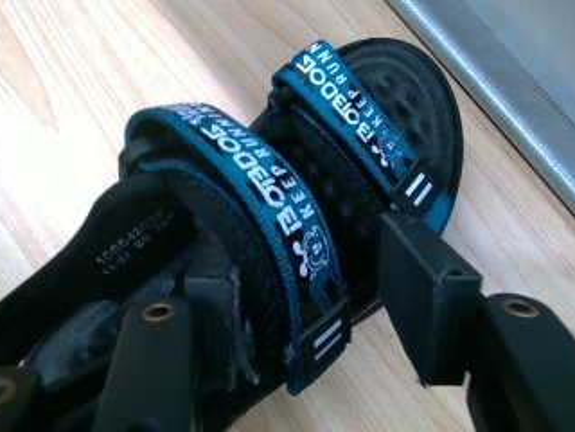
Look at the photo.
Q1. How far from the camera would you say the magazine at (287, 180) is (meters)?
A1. I don't see the magazine anywhere in the frame.

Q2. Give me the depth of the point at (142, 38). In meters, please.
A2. 0.174 meters

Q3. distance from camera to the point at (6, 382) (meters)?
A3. 0.055 meters

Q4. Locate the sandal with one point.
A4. (261, 207)

